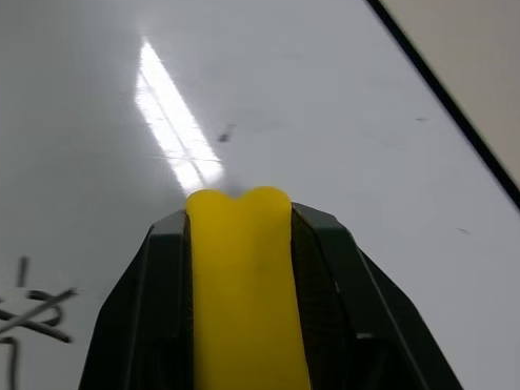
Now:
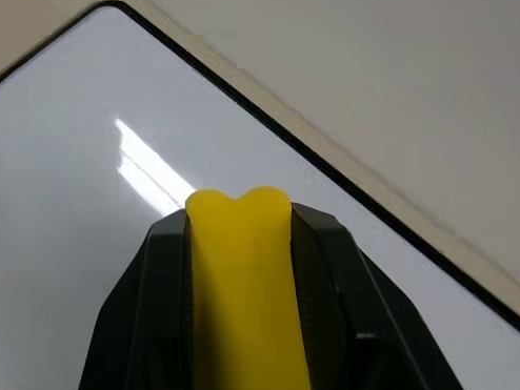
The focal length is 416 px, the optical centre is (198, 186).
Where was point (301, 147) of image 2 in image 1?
[433, 72]
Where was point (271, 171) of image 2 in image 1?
[392, 88]
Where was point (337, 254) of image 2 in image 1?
on the gripper
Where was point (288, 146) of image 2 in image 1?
[420, 66]
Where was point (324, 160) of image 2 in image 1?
[457, 96]
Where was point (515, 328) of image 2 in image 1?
out of view
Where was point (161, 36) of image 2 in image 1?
out of view
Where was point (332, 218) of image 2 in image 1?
on the gripper
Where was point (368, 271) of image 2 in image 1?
on the gripper
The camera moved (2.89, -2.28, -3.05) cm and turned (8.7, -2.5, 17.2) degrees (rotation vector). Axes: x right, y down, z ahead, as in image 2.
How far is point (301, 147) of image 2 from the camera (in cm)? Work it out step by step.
In image 1: (433, 72)
Lens distortion: small
Without the rotation = (433, 72) rotated by (-8.7, 2.5, -17.2) degrees = (412, 70)
Parallax in x = 412 - 301 = 111 px
Pixels from centre = 412 - 198 = 214 px
Depth = (focal length * move right - pixels from centre * move ahead) / parallax = (416 * 2.89 - 214 * (-3.05)) / 111 = (1202.24 - (-652.7)) / 111 = 1854.94 / 111 = 16.7 cm
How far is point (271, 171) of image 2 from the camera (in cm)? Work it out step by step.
In image 1: (392, 88)
Lens distortion: small
Without the rotation = (392, 88) rotated by (-8.7, 2.5, -17.2) degrees = (379, 96)
Parallax in x = 379 - 271 = 108 px
Pixels from centre = 379 - 198 = 181 px
Depth = (focal length * move right - pixels from centre * move ahead) / parallax = (416 * 2.89 - 181 * (-3.05)) / 108 = (1202.24 - (-552.05)) / 108 = 1754.29 / 108 = 16.2 cm
